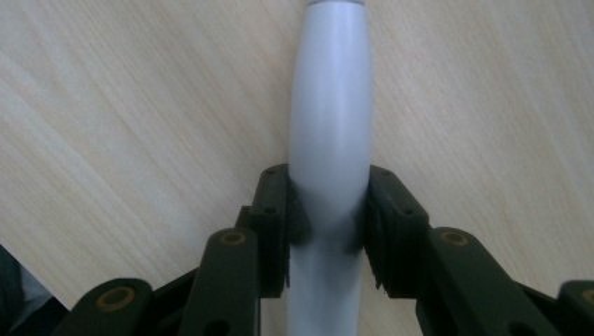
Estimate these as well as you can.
Q1. From this vantage point, how far off is point 30,59 in centimeters?
A1. 10.4

Q2. From this vantage point, how far off is point 58,119 in centimeters?
A2. 11.1

Q3. From this vantage point, how far off is point 426,198 in centimeters?
A3. 12.0

Q4. From this vantage point, how far off is point 289,72 in centimeters?
A4. 10.5

Q5. From this vantage point, how far off is point 222,259 in centimeters?
A5. 6.3

Q6. From this vantage point, how far off is point 531,174 in centimeters?
A6. 11.8

Q7. If I drew a straight line from point 289,72 to point 30,59, how long would it be in centimeters?
A7. 8.9

Q8. In this image, is point 443,112 over 30 centimetres away from the camera? Return a boolean.
A8. false

